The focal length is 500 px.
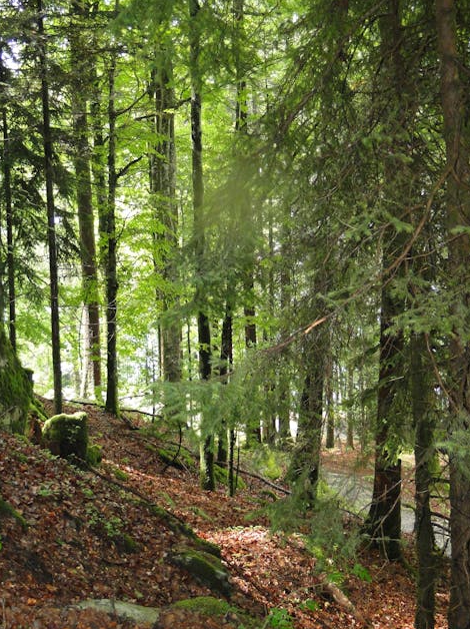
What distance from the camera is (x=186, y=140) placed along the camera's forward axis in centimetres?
1641

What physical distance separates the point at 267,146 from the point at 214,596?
5.15 m

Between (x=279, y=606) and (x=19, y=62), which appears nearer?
(x=279, y=606)

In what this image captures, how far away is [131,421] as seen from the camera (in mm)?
14811

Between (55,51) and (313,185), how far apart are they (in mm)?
7699

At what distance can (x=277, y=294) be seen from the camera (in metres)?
6.82

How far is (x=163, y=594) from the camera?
5.67 meters

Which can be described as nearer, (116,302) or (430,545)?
(430,545)

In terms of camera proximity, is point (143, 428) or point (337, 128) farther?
point (143, 428)

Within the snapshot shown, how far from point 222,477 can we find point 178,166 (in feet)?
37.7

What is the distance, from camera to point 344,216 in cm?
490

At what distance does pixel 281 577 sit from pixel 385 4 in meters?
7.24

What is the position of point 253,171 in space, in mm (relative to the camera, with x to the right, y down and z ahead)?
(180, -1387, 4878)

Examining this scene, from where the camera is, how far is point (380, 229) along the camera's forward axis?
12.7ft

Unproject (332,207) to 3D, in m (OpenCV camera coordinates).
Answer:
(0.95, -1.04, 4.90)

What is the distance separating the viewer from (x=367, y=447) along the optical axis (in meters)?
4.62

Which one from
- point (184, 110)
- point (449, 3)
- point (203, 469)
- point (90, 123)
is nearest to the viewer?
point (449, 3)

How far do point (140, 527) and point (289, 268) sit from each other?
423cm

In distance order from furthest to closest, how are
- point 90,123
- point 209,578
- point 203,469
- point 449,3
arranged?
point 90,123
point 203,469
point 209,578
point 449,3

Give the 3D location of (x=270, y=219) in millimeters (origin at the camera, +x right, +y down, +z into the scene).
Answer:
(371, -989, 5247)

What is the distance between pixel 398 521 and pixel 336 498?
19.1 ft

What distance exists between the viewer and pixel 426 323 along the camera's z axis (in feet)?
11.5

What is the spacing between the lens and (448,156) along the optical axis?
3968 millimetres
